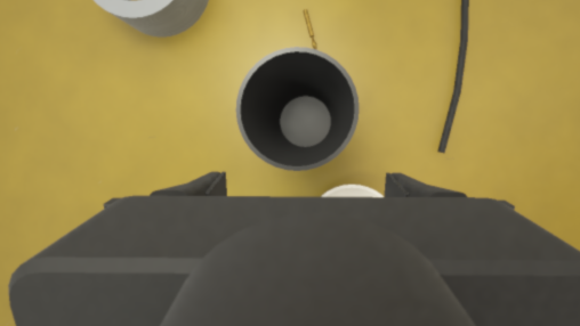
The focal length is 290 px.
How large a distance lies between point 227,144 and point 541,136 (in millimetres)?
317

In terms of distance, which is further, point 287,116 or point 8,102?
point 8,102

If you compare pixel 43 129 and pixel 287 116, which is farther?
pixel 43 129

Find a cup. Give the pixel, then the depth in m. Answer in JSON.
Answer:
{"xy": [297, 108], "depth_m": 0.297}

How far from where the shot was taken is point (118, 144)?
32.5cm

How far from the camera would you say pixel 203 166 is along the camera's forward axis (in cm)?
31.6

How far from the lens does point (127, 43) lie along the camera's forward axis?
1.039 feet

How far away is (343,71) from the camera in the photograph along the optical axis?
7.37 inches

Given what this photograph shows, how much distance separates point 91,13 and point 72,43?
4.0 cm

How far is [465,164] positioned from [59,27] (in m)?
0.460

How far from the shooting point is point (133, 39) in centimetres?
31.6

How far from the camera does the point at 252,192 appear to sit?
0.312 meters

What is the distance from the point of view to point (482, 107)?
0.280m

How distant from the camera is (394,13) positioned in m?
0.284

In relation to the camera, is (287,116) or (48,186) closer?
(287,116)

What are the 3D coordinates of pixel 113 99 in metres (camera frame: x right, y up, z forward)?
(-0.194, 0.070, 0.322)

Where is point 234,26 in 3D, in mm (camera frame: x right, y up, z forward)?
(-58, 144, 303)

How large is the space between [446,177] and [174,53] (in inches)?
12.39
